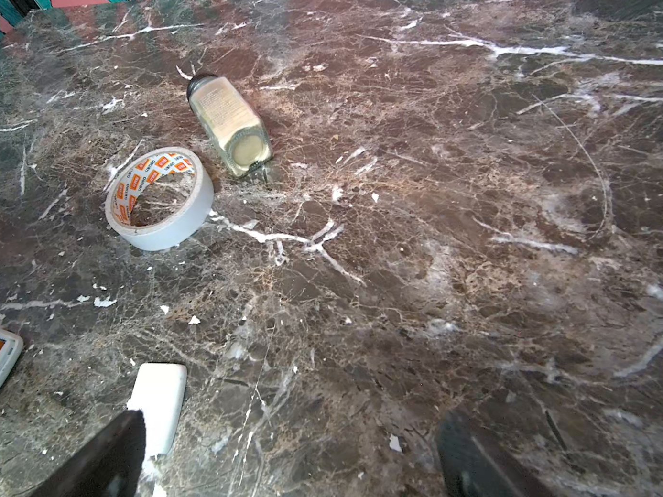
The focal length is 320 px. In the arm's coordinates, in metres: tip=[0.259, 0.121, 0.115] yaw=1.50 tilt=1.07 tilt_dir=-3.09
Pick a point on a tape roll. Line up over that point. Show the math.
Tape roll: at (160, 163)
Going straight down, the gripper lands at: (326, 450)
Error right in the picture ≈ -0.140 m
Error up in the picture ≈ 0.222 m
Picture right, in the arm's axes = (cos(yaw), sin(yaw)) = (cos(1.50), sin(1.50)) = (0.071, 0.997)
Picture up, in the arm's axes = (-sin(yaw), cos(yaw)) = (-0.997, 0.071)
Move = error right × picture right + error up × picture up = -0.140 × (0.071, 0.997) + 0.222 × (-0.997, 0.071) = (-0.231, -0.124) m
Goal = tip + move = (0.259, 0.121) + (-0.231, -0.124) = (0.028, -0.003) m
Length of the move = √((-0.231)² + (-0.124)²) = 0.262 m
Lined up to begin with (within 0.02 m)? 0.262 ≥ 0.02, so no
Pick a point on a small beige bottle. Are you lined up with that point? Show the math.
Small beige bottle: at (233, 124)
Going straight down, the gripper lands at: (326, 450)
Error right in the picture ≈ -0.055 m
Error up in the picture ≈ 0.215 m
Picture right, in the arm's axes = (cos(yaw), sin(yaw)) = (cos(1.50), sin(1.50)) = (0.071, 0.997)
Picture up, in the arm's axes = (-sin(yaw), cos(yaw)) = (-0.997, 0.071)
Move = error right × picture right + error up × picture up = -0.055 × (0.071, 0.997) + 0.215 × (-0.997, 0.071) = (-0.218, -0.040) m
Goal = tip + move = (0.259, 0.121) + (-0.218, -0.040) = (0.041, 0.081) m
Length of the move = √((-0.218)² + (-0.040)²) = 0.222 m
Lined up (within 0.02 m)? 0.222 ≥ 0.02, so no
